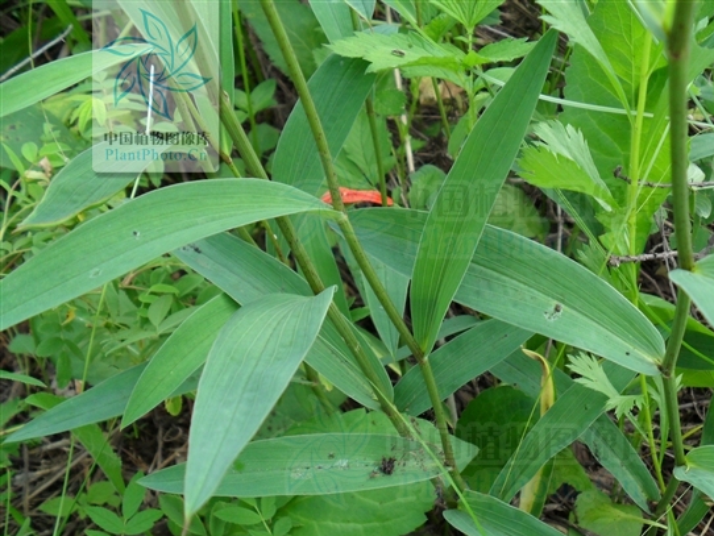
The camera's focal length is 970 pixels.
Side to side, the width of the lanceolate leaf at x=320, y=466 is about 2 centimetres.
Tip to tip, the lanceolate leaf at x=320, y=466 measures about 13 centimetres.
